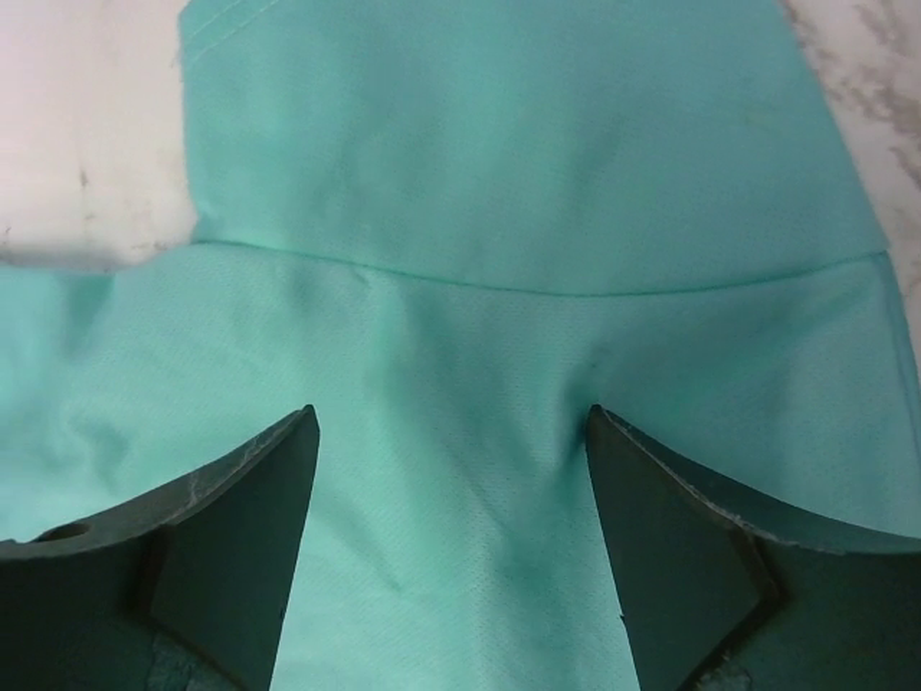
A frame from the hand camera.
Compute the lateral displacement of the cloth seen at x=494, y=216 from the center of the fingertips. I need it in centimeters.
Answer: 1.2 cm right
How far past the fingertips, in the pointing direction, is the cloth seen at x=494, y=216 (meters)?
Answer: about 0.047 m
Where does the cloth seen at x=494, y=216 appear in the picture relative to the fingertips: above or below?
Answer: above
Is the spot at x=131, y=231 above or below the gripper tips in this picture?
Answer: above
